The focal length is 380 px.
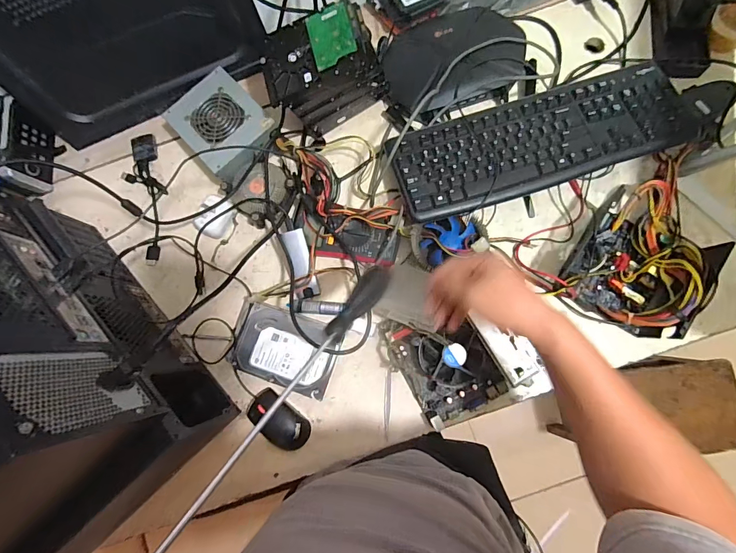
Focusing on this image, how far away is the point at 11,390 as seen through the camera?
27.5cm

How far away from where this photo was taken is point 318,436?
1.868 feet

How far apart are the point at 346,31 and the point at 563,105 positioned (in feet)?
1.104

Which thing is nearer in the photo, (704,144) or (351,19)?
(351,19)

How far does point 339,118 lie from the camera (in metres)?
0.610

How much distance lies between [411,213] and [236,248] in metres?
0.298

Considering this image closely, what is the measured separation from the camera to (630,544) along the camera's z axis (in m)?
0.254

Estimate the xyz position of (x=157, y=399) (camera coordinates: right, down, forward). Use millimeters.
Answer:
(-226, 132, 407)

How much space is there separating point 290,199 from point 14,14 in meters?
0.412

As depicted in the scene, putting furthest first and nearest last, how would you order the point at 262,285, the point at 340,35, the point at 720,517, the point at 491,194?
the point at 262,285
the point at 491,194
the point at 340,35
the point at 720,517

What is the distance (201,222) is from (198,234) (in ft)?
0.068

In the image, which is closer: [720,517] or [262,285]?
[720,517]

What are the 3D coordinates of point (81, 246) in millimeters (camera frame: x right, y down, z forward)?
(-394, -41, 521)

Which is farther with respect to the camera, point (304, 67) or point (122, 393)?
point (304, 67)

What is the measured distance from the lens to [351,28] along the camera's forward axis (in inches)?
19.37

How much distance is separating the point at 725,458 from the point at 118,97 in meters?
2.003

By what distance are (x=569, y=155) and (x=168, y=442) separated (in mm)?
634

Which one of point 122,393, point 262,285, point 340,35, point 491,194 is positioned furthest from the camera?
point 262,285

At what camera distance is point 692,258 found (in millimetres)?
512

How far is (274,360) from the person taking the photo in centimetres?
54.6

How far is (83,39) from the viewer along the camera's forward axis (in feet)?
1.756

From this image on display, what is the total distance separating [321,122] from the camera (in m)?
0.606

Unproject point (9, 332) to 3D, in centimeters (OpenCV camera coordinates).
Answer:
(-30.5, 4.7, 32.2)
